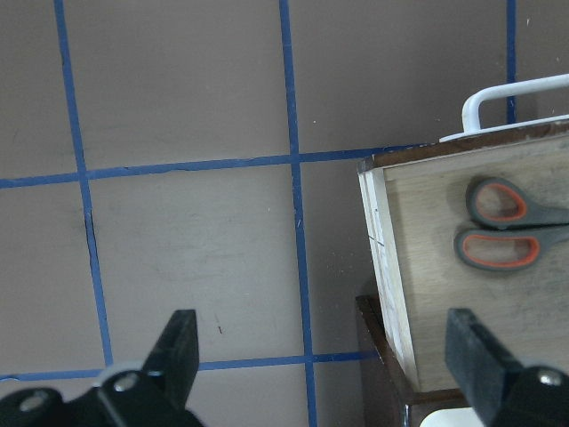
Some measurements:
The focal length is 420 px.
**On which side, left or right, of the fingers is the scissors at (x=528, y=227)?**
right

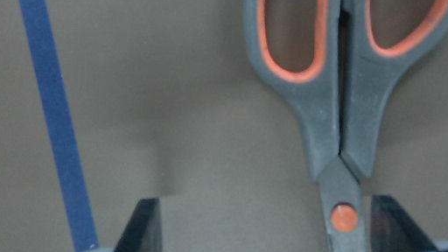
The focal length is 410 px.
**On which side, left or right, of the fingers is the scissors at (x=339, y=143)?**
right

